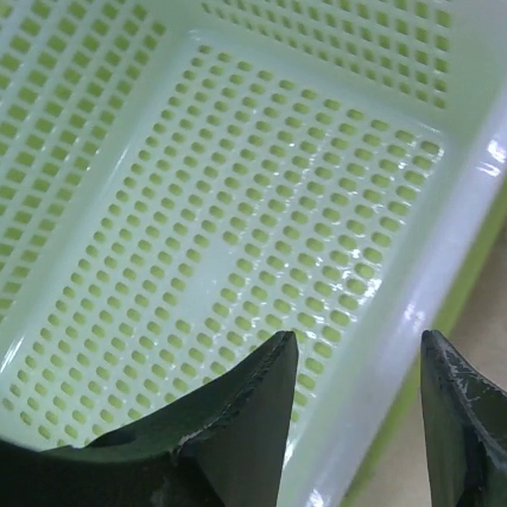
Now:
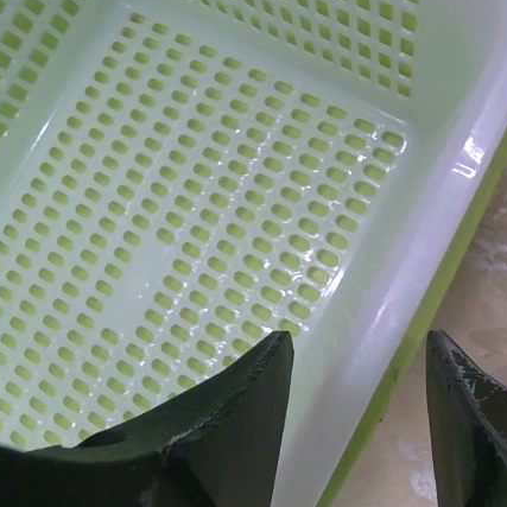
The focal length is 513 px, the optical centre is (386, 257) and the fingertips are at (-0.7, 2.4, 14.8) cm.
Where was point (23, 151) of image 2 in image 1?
[110, 168]
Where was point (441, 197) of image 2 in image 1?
[467, 194]
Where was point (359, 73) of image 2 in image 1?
[399, 89]
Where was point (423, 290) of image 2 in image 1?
[450, 282]
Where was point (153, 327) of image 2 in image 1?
[220, 318]
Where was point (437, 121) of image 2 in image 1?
[469, 130]
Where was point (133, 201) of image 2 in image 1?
[202, 208]
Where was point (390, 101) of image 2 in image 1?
[427, 113]
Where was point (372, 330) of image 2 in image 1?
[403, 322]
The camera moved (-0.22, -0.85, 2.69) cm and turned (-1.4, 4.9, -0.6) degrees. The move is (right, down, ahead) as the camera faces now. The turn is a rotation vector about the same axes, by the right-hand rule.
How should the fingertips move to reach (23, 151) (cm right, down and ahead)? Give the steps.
Match in image 1: (110, 168)
Lens distortion: too large to triangulate
Depth: about 27.1 cm
Right of the camera: about -19.5 cm
Down from the camera: about -5.7 cm
Offset = (right, down, depth) - fingertips = (-19.5, -5.7, 27.1) - (-0.7, 2.4, 14.8) = (-18.8, -8.1, 12.3) cm
Between the fingers? no
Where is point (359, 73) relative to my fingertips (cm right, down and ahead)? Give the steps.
Match in image 1: (399, 89)
Lens distortion: small
Without the rotation = (399, 89) rotated by (1.4, -4.9, 0.6) degrees = (357, 75)
Shift in x = 357 - 359 = -2 px, too small to triangulate
Depth: about 24.4 cm
Right of the camera = (x - centre x) * depth / focal length = (359 - 386) * 24.4 / 513 = -1.3 cm
Down from the camera = (y - centre y) * depth / focal length = (73 - 257) * 24.4 / 513 = -8.8 cm
Offset = (right, down, depth) - fingertips = (-1.3, -8.8, 24.4) - (-0.7, 2.4, 14.8) = (-0.6, -11.2, 9.6) cm
Between the fingers? no
